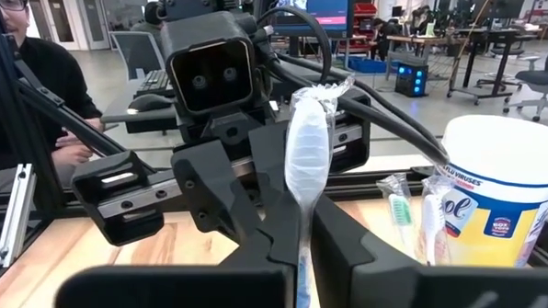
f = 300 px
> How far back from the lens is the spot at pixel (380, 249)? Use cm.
I'd estimate 6.5 centimetres.
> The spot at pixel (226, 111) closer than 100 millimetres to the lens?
no
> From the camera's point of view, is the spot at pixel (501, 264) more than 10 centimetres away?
yes
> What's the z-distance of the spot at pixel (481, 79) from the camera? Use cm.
That's 453.9 centimetres.
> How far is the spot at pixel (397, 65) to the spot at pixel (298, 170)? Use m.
Around 5.207 metres.
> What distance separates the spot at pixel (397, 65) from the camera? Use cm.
The camera is 471.0 centimetres from the spot at pixel (397, 65).
